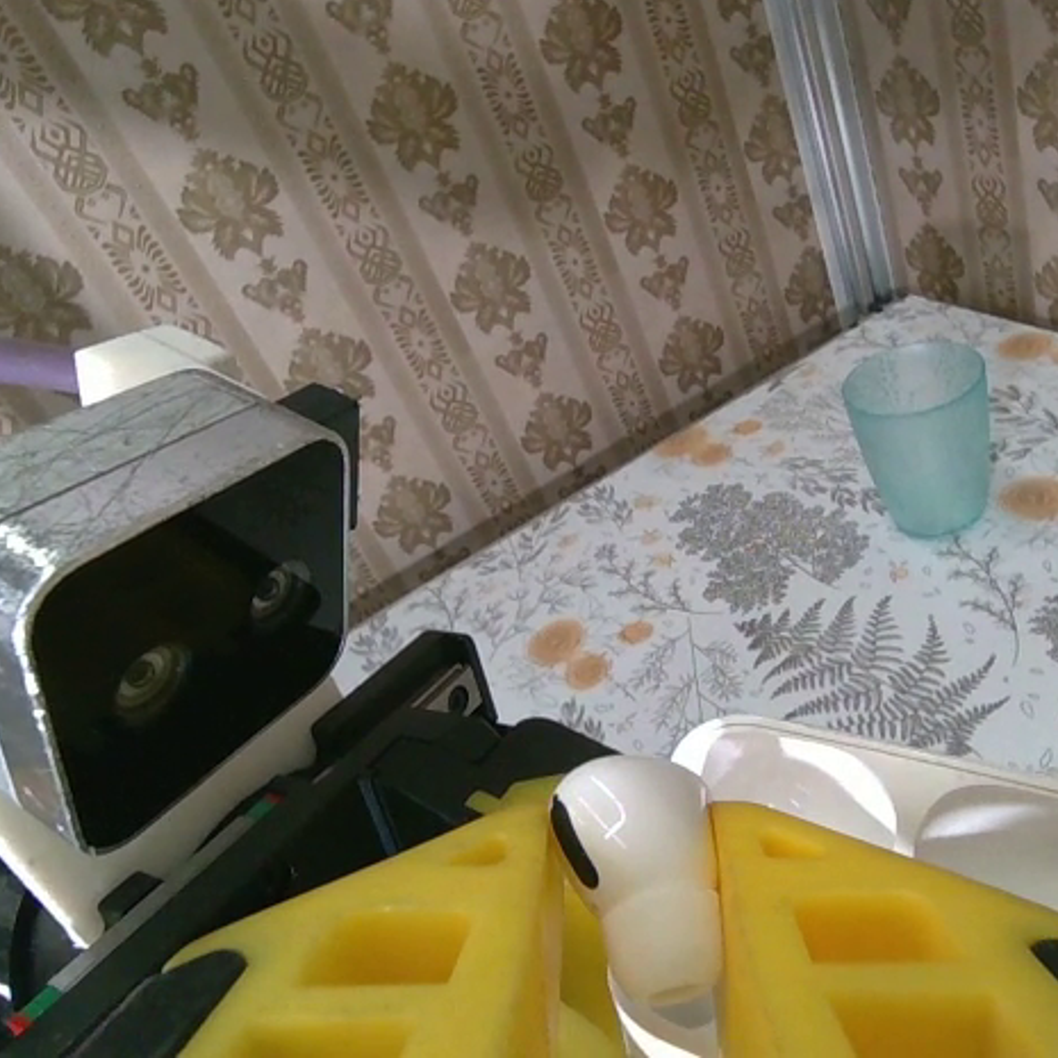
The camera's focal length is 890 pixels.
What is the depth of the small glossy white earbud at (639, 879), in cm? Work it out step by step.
Real span ~ 2.2 cm
Edge pixels: (621, 757), (658, 1004)
Span in the image = sqrt((658 - 621)**2 + (1004 - 757)**2) = 250 px
Depth = focal length * real span / span in the image = 890 * 2.2 / 250 = 7.8 cm
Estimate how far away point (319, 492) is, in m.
0.104
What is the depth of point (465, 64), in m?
0.633
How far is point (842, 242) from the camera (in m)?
0.815
